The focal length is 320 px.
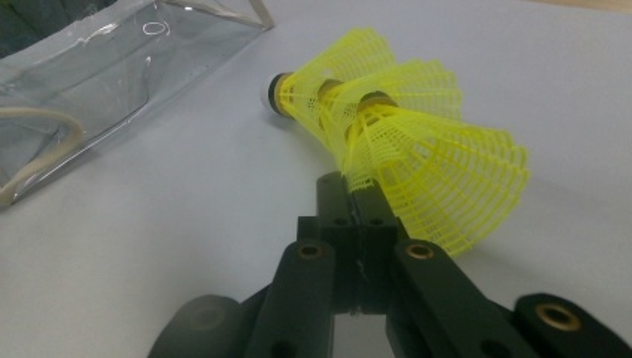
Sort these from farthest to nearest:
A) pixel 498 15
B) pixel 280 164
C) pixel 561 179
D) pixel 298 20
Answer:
1. pixel 298 20
2. pixel 498 15
3. pixel 280 164
4. pixel 561 179

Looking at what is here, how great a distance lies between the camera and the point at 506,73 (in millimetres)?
197

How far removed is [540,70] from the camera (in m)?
0.19

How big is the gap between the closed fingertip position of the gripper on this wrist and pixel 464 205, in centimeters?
5.4

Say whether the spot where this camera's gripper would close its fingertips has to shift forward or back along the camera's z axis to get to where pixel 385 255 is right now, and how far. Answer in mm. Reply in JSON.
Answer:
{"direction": "back", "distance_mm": 34}

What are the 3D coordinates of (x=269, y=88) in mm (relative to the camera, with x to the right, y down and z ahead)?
(-27, -53, 190)

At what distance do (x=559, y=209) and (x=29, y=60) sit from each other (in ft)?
1.59

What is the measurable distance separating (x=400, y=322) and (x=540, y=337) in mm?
27

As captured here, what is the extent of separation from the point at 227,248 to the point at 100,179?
0.365 feet

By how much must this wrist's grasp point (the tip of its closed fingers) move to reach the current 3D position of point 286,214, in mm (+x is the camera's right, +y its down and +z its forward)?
(-23, 9, 50)

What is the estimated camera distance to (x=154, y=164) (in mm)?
204

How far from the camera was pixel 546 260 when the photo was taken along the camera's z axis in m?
0.13

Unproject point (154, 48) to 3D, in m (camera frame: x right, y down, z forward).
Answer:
(-0.154, -0.126, 0.308)

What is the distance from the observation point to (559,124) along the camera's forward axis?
165 millimetres

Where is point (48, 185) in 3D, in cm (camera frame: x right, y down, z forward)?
(-17.5, 0.4, 21.1)

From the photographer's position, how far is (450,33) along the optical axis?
23.4 centimetres

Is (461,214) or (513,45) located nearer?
(461,214)

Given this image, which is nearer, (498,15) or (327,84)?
(327,84)

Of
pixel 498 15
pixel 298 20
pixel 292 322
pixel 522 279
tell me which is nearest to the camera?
pixel 292 322

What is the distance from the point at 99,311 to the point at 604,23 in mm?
336

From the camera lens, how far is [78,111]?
0.855 feet

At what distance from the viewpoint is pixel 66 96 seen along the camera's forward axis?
281mm

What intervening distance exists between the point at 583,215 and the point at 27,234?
28.5 cm

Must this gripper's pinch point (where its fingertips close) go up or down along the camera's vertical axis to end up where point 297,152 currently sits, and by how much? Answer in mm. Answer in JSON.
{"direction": "up", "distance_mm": 24}

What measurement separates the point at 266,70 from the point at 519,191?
19.0 centimetres

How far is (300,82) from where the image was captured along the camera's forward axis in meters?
0.17

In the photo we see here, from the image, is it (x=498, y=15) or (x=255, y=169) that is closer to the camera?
(x=255, y=169)
